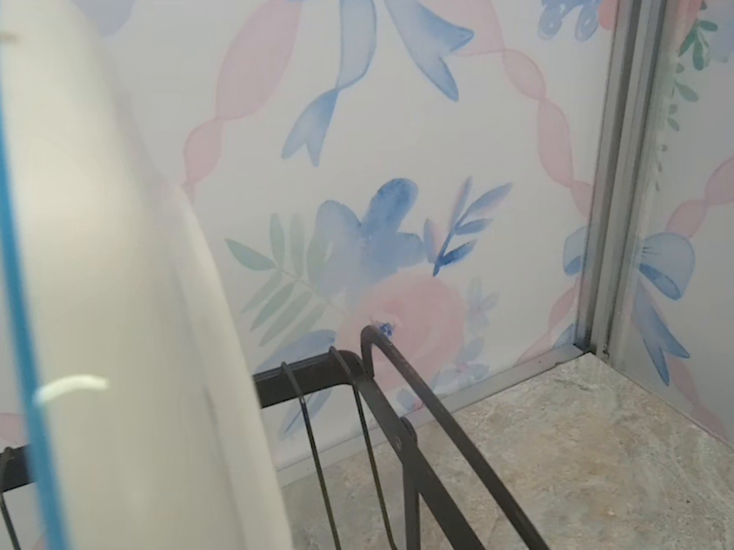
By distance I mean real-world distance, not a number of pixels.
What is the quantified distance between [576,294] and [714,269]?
136mm

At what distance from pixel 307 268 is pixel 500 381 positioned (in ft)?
0.82

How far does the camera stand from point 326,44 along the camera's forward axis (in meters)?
0.43

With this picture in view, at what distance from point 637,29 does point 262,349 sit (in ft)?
1.32

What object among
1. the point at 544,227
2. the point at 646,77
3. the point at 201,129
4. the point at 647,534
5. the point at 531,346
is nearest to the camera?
the point at 201,129

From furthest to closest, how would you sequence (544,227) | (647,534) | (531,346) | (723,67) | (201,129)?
(531,346), (544,227), (723,67), (647,534), (201,129)

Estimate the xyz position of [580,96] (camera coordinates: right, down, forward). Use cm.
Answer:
(18.7, -14.6, 56.2)

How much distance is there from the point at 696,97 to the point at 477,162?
0.602 ft

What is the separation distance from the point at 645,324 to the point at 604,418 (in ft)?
0.42

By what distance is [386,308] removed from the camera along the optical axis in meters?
0.55

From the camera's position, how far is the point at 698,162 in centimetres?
54.7

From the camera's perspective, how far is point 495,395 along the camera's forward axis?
59.7cm

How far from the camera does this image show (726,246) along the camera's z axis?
543mm

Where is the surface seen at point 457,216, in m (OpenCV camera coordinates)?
(0.079, -0.047, 0.549)

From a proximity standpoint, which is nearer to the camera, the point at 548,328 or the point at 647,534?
the point at 647,534

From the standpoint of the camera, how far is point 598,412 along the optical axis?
568 mm

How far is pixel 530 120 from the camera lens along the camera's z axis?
1.793ft

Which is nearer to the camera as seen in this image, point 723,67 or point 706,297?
point 723,67

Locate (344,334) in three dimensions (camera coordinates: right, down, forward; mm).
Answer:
(-23, 54, 537)

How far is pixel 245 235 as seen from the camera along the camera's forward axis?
45.5 centimetres

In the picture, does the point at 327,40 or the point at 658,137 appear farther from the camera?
the point at 658,137

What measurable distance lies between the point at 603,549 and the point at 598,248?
290mm

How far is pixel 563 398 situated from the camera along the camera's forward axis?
58.7 cm
